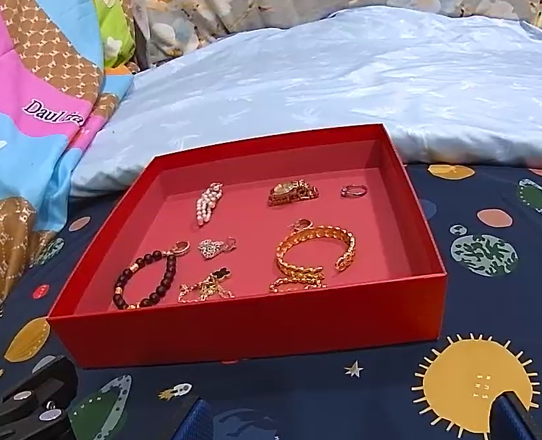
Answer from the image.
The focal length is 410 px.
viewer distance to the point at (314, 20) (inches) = 43.0
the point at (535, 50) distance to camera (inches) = 30.3
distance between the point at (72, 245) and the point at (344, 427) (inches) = 14.0
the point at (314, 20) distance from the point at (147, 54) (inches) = 18.7
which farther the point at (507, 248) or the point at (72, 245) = point at (72, 245)
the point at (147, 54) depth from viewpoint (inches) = 42.8
